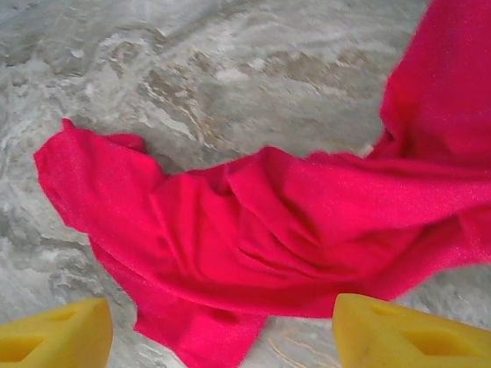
<question>Gripper pointing at the red cloth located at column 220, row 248 with under 5 cm of offset from its axis?</question>
<answer>No</answer>
<question>How much farther forward along the gripper's axis is the red cloth than the fingertips? Use a full sentence.</question>
<answer>The remaining forward travel before the fingers are even with the red cloth is 16.8 cm.</answer>
